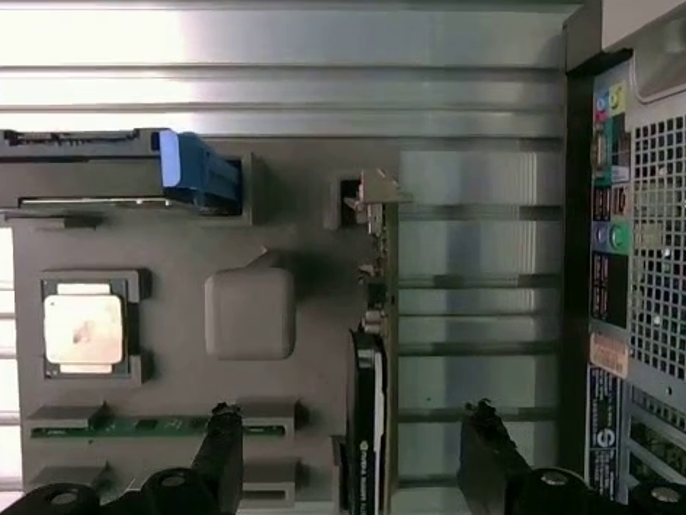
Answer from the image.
(1) Give me the depth of the gpu located at 368,377. Measure in m. Reply in plain English.
Solution: I'd say 0.253m.
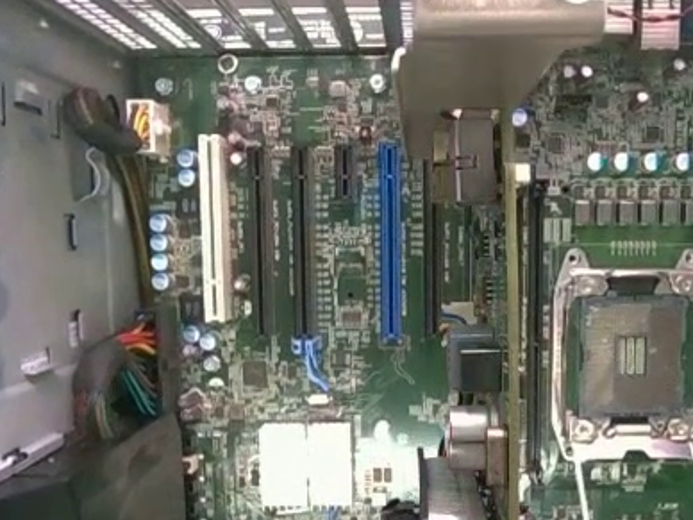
(2) Give me the depth of point 620,410. Measure in m. Reply in plain English.
Solution: I'd say 0.323m.
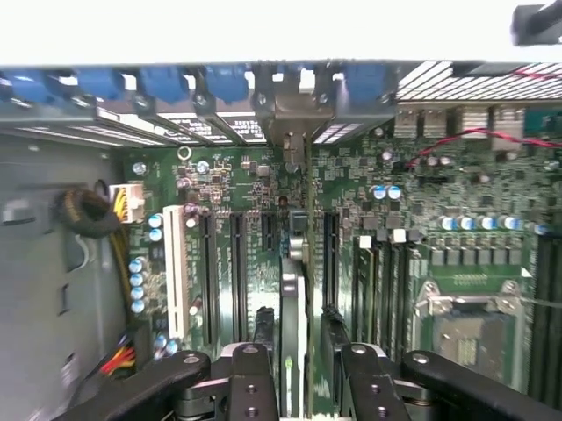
(3) Give me the depth of the motherboard located at 421,218. Measure in m. Reply in plain English.
Solution: I'd say 0.229m.
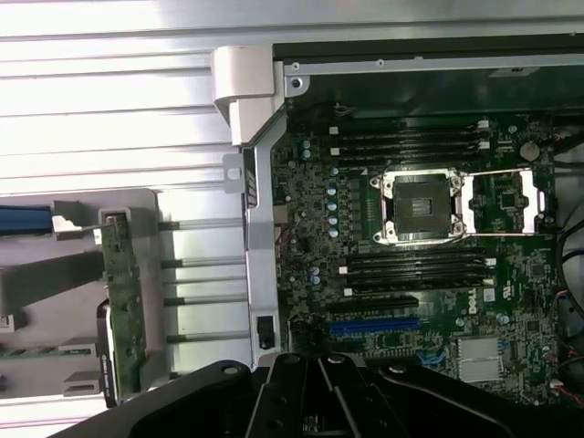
(4) Give me the depth of the motherboard located at 411,301. Measure in m. Reply in plain English.
Solution: I'd say 0.362m.
